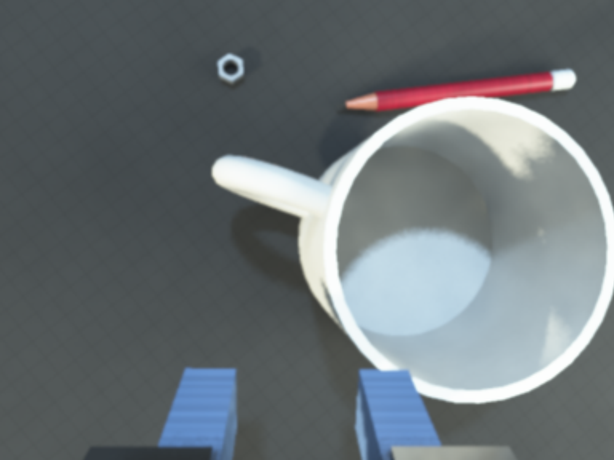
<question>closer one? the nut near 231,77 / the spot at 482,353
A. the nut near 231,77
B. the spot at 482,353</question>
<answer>B. the spot at 482,353</answer>
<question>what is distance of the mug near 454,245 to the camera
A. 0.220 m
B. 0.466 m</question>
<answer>A. 0.220 m</answer>
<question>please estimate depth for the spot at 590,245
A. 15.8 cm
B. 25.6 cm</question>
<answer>A. 15.8 cm</answer>
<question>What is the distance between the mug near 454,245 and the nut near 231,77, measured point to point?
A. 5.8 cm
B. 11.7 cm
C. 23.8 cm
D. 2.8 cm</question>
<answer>B. 11.7 cm</answer>
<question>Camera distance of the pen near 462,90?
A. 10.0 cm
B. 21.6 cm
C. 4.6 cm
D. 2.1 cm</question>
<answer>B. 21.6 cm</answer>
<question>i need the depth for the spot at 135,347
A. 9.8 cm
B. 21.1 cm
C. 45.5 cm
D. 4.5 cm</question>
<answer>B. 21.1 cm</answer>
